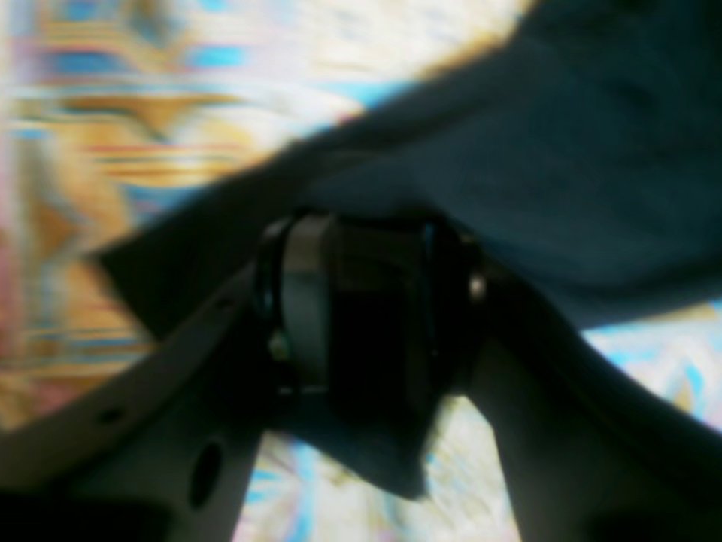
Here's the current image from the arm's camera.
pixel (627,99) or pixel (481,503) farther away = pixel (481,503)
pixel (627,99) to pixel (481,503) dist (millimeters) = 143
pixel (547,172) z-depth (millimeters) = 126
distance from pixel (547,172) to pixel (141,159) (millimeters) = 123
